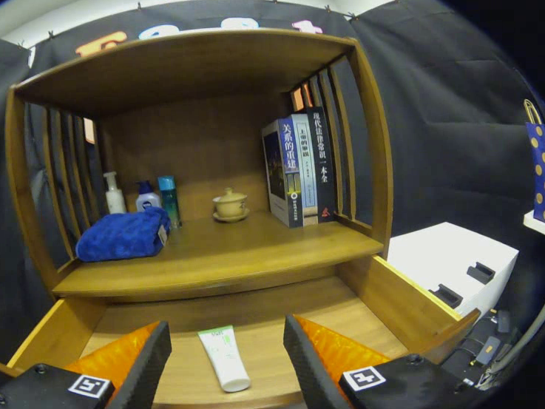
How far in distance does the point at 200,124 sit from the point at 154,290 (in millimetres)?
497

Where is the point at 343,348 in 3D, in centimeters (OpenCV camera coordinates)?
(3.9, 7.8, 9.5)

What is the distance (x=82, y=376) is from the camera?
4.5 cm

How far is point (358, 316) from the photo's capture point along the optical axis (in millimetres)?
341

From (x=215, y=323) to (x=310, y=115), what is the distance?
478mm

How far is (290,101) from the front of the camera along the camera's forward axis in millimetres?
646

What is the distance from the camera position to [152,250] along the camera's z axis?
0.371 metres

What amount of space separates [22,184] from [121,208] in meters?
0.316

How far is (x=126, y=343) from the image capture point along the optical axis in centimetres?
8.8

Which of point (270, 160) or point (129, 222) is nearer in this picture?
point (129, 222)

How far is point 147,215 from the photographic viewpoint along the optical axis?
44.9 centimetres

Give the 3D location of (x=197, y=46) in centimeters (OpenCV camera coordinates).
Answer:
(-10.0, -29.6, 29.6)

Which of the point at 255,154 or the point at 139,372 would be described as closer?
the point at 139,372

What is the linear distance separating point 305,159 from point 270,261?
245mm

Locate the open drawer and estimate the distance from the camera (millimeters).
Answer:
(396, 298), 289 millimeters

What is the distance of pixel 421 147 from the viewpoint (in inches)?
45.15

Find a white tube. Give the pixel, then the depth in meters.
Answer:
(225,357), 0.245 meters

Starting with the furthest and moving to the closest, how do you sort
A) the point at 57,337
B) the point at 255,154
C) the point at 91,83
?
the point at 255,154, the point at 91,83, the point at 57,337

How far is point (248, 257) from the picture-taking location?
356 mm
